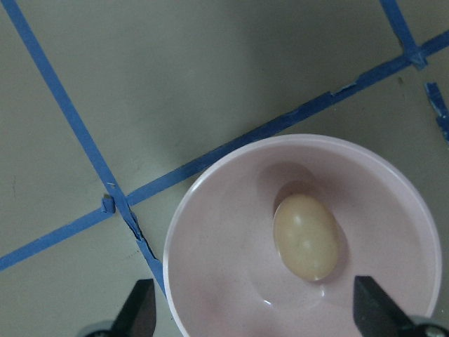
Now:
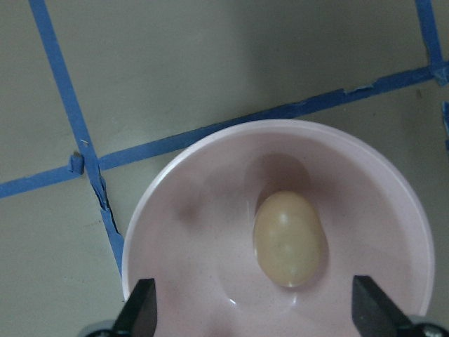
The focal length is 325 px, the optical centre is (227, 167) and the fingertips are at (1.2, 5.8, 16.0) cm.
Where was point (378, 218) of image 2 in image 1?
[383, 205]
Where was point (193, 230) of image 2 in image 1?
[221, 244]
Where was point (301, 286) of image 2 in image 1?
[326, 277]
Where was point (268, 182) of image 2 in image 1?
[279, 188]
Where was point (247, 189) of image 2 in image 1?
[261, 199]
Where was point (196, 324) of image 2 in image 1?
[240, 327]
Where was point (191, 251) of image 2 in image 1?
[223, 263]
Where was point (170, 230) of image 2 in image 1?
[200, 249]
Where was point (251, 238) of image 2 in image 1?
[273, 242]
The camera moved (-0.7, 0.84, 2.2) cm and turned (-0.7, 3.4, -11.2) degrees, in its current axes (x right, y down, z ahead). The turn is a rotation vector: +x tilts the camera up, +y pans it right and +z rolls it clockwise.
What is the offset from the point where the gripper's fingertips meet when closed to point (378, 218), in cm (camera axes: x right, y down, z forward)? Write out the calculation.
Match in image 1: (383, 205)
Lens distortion: small
Corrected for the turn = (383, 205) rotated by (0.7, -3.4, 11.2) degrees = (350, 227)
Parallax in x = 350 − 378 = -28 px
Pixels from centre = 350 − 227 = 123 px
Depth = (focal length × move right − pixels from centre × move ahead) / parallax = (325 × (-0.7) − 123 × 2.2) / (-28) = (-227.5 − 270.6) / (-28) = -498.1 / (-28) = 17.8 cm
Right of the camera = (x − centre x) × depth / focal length = (378 − 227) × 17.8 / 325 = 8.3 cm
Down from the camera = (y − centre y) × depth / focal length = (218 − 167) × 17.8 / 325 = 2.8 cm
Offset = (right, down, depth) − fingertips = (8.3, 2.8, 17.8) − (1.2, 5.8, 16.0) = (7.1, -3.0, 1.8) cm
Between the fingers? no
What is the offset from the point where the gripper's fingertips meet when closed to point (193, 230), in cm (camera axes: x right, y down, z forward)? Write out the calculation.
Match in image 1: (221, 244)
Lens distortion: small
Corrected for the turn = (221, 244) rotated by (0.7, -3.4, 11.2) degrees = (187, 236)
Parallax in x = 187 − 193 = -6 px, too small to triangulate
Estimated depth ≈ 20.5 cm
Right of the camera = (x − centre x) × depth / focal length = (193 − 227) × 20.5 / 325 = -2.1 cm
Down from the camera = (y − centre y) × depth / focal length = (230 − 167) × 20.5 / 325 = 4.0 cm
Offset = (right, down, depth) − fingertips = (-2.1, 4.0, 20.5) − (1.2, 5.8, 16.0) = (-3.3, -1.8, 4.5) cm
Between the fingers? no
